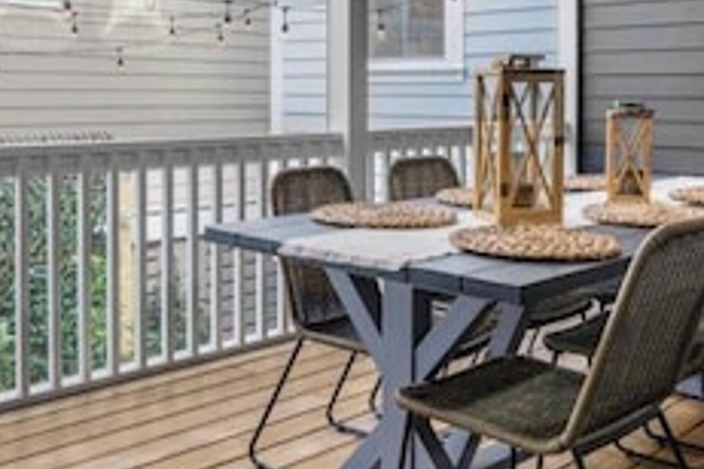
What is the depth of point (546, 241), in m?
2.316
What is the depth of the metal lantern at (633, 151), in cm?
315.0
